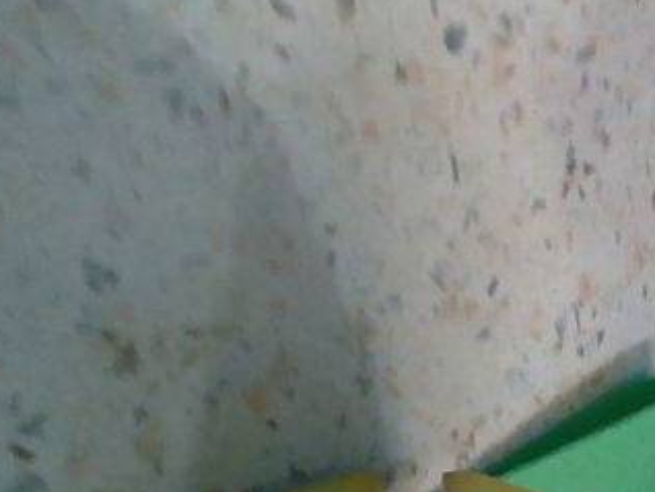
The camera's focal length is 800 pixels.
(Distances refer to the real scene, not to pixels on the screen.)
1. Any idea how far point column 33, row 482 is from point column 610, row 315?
8.3 centimeters
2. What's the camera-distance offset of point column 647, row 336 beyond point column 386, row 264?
3.6 centimeters
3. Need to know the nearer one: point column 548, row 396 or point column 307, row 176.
Point column 307, row 176
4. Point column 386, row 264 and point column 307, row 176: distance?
1.5 centimeters
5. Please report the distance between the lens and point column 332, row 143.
8.2 centimeters
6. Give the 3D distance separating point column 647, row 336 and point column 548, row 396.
2.5 centimeters
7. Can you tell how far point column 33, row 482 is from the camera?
7.1 centimeters
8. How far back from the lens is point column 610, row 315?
11.8 centimeters
